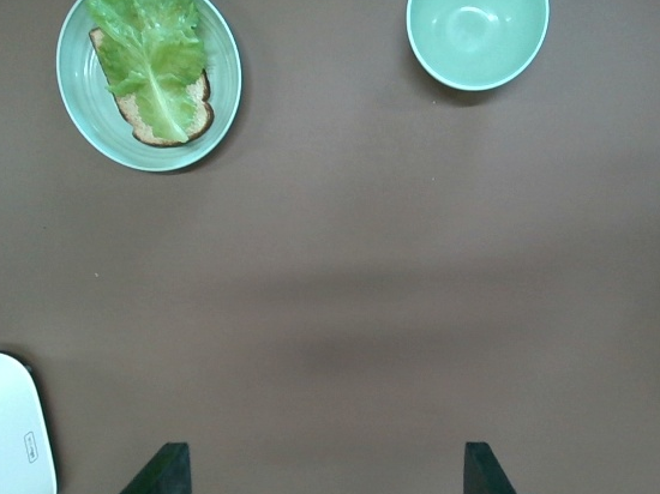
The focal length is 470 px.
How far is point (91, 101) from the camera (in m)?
0.514
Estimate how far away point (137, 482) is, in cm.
12.3
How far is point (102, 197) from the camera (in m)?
0.544
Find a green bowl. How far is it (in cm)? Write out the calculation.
Position in the image: (475, 35)
Edges: (409, 37), (544, 37)
Apparent size = 544 - 409 = 135 px
Physical size ~ 13.3 cm
Depth = focal length * physical size / apparent size = 470 * 13.3 / 135 = 46.3 cm
